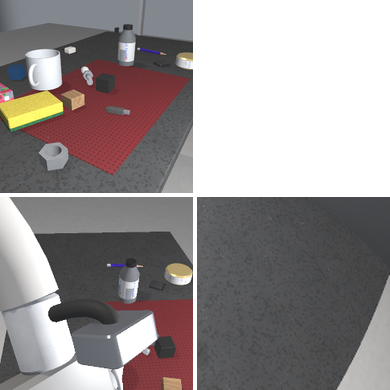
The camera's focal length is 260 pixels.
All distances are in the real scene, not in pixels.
Query: need distance the point at <241, 371> to the point at <310, 239>
Result: ~35.6 cm
Query: If you measured from the camera, would the point at <241, 371> or the point at <310, 239> be closer?
Result: The nearer one is the point at <241, 371>.
Query: From where the camera stands, is the point at <361, 263> or the point at <300, 270> closer?
Result: That's the point at <300, 270>.
